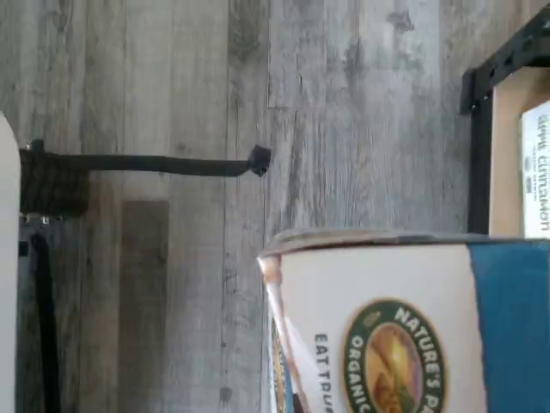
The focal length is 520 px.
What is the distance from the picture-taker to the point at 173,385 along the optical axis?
1.968 ft

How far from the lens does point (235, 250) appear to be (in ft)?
1.98

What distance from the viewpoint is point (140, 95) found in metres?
0.62

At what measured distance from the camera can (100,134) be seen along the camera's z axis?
0.62m

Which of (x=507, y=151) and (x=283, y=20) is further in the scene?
(x=283, y=20)

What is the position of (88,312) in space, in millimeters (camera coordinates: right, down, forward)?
(-227, 113, 609)

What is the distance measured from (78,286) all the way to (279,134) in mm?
295

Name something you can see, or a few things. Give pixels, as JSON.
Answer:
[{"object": "round green logo", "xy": [394, 354]}]

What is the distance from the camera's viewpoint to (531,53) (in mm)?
427

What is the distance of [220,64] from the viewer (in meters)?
0.61

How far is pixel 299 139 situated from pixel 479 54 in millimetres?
229

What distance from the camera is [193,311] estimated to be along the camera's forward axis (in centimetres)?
60.3

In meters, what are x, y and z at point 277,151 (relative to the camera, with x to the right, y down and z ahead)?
(-0.006, -0.076, 0.607)

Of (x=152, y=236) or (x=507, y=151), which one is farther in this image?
(x=152, y=236)

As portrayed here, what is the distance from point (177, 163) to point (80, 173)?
12.3cm

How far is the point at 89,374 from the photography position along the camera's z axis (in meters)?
0.61

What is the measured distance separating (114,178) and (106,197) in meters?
0.02
